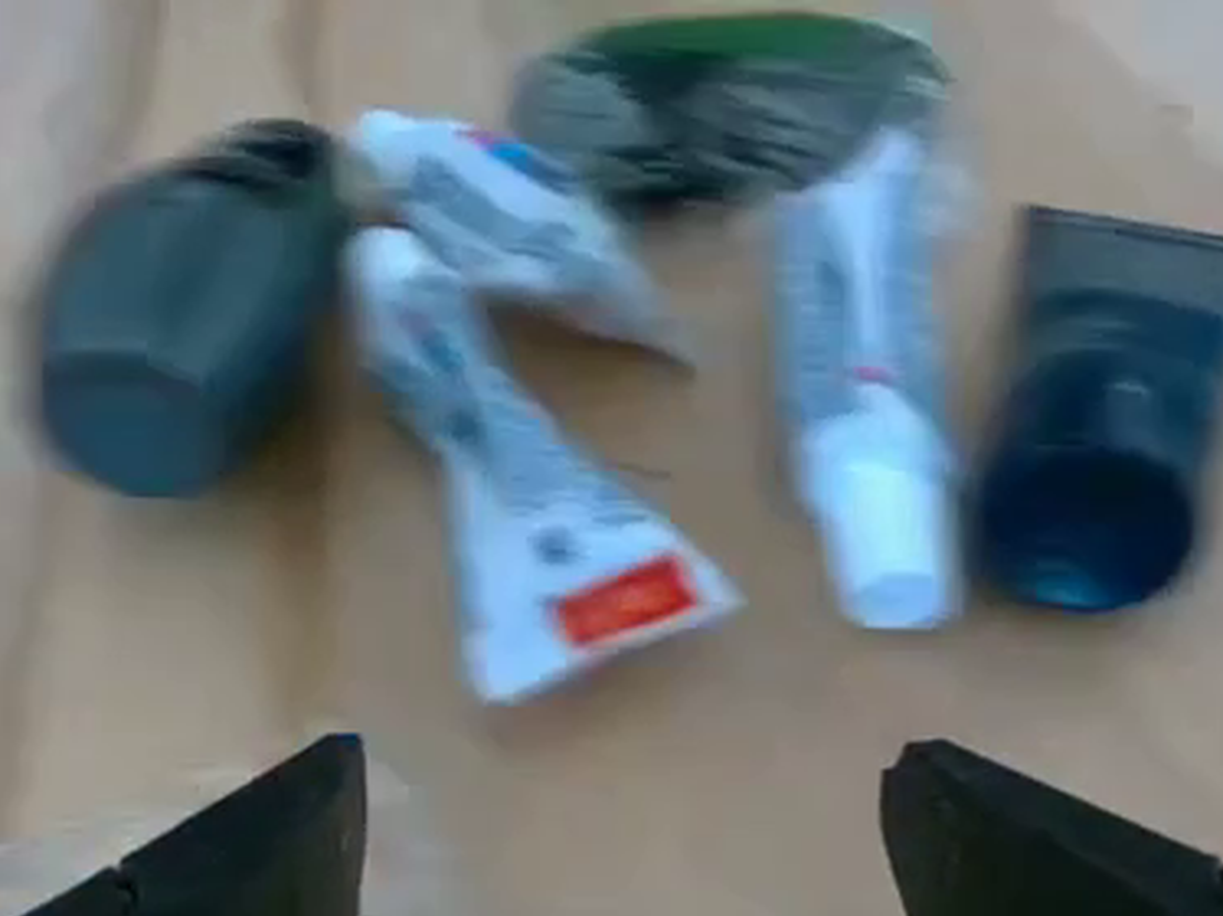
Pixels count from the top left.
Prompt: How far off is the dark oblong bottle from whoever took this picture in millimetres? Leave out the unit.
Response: 163

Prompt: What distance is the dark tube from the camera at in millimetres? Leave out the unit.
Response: 142

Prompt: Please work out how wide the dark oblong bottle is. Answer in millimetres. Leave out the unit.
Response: 43

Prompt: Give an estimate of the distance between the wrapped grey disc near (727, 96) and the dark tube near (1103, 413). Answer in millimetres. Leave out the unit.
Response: 135

